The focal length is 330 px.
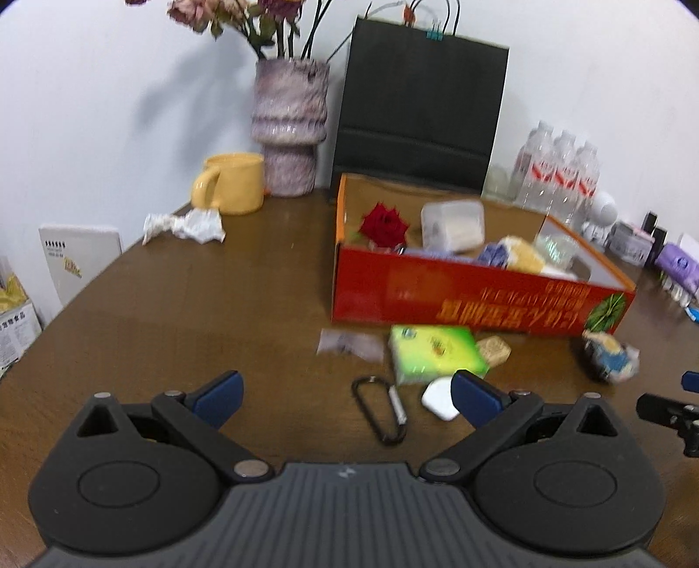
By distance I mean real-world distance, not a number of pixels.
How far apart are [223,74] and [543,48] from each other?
0.654m

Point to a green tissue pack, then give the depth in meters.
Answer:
(435, 352), 0.225 meters

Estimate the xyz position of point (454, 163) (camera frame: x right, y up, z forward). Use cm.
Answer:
(17.5, 21.1, 48.7)

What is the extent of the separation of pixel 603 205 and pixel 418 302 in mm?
606

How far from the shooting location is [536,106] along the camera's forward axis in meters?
0.505

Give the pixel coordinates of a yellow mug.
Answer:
(232,184)

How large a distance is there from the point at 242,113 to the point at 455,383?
0.642m

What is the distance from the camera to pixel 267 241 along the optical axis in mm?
390

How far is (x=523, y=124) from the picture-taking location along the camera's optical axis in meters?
0.532

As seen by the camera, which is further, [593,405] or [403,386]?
[403,386]

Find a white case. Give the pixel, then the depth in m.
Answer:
[439,398], 0.200 m

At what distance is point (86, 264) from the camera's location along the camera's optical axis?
2.519 ft

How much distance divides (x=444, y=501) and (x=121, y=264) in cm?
38.8

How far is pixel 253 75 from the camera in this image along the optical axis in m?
0.521

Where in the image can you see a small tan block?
(494, 350)

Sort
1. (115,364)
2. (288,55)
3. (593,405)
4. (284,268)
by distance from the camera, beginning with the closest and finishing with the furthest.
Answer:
1. (593,405)
2. (115,364)
3. (284,268)
4. (288,55)

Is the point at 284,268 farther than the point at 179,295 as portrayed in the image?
Yes

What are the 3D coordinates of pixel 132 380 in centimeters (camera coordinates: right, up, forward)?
(-15.4, -6.3, 19.1)

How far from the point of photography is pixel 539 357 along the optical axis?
259 millimetres

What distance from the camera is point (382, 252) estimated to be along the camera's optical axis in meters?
0.231

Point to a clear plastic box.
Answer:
(452, 221)

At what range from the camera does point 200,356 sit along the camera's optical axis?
0.222 m

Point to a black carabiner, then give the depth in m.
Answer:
[380, 409], 0.203 m
